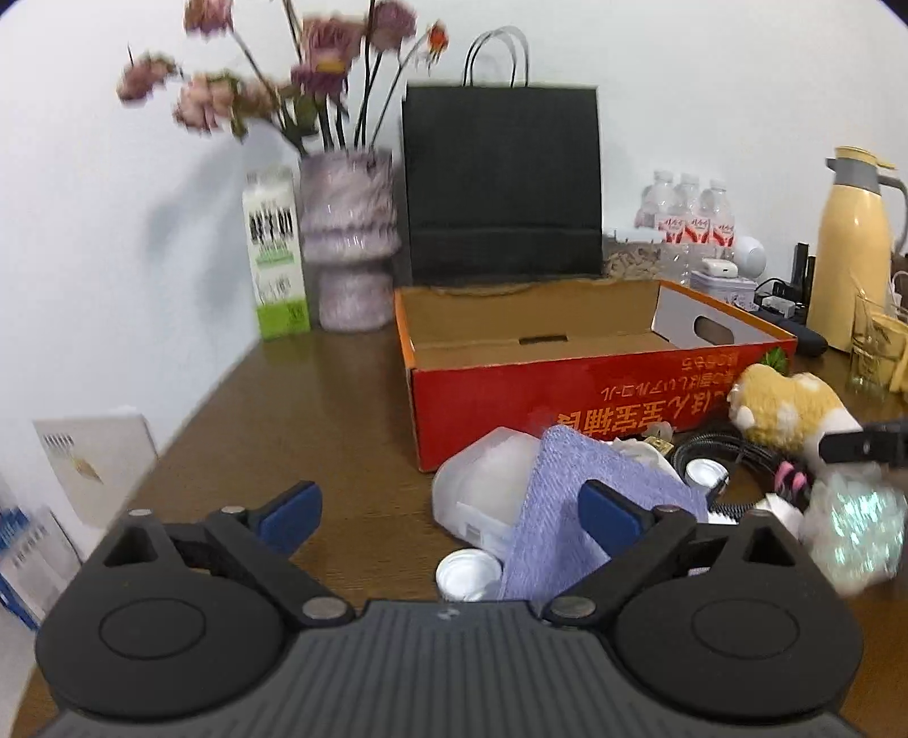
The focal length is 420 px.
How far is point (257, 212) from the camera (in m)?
0.486
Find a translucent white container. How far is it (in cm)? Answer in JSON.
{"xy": [482, 488], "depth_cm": 19.0}
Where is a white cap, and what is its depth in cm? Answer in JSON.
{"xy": [468, 573], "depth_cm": 18.1}
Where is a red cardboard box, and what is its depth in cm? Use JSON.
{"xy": [567, 391], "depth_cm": 25.2}
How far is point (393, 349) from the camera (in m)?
0.480
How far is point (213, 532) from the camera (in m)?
0.078
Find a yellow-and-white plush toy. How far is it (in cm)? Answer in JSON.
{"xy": [789, 409], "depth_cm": 21.3}
